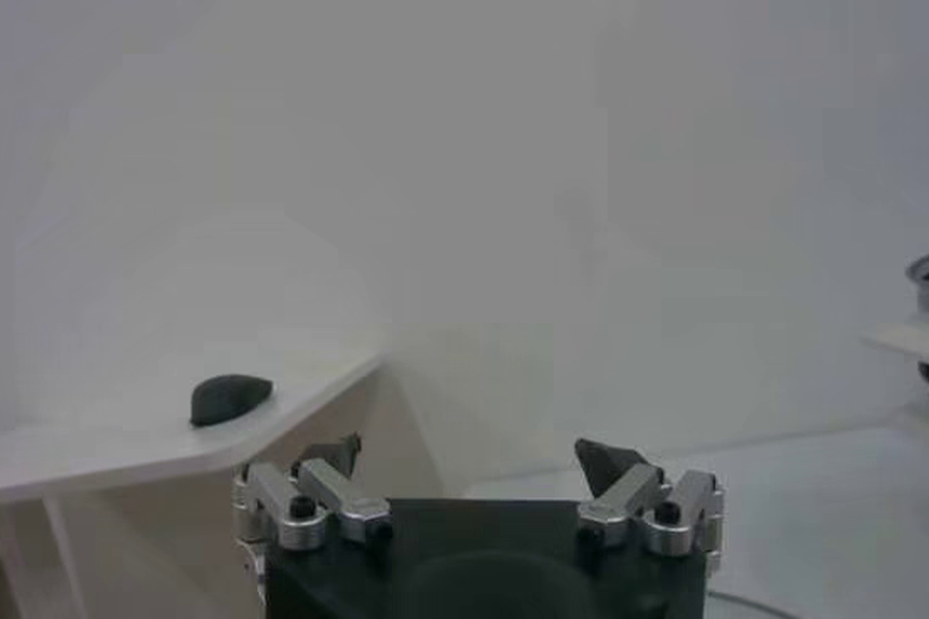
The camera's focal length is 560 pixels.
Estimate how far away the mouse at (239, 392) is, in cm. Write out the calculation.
Actual span ≈ 8.4 cm
Opposite edges: (193, 408), (271, 382)
Span in the image = √((271 - 193)² + (408 - 382)²) = 82 px
Depth = focal length × actual span / span in the image = 560 × 8.4 / 82 = 57.4 cm
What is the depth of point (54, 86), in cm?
76.0
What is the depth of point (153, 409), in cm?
78.2
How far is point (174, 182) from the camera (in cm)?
76.0
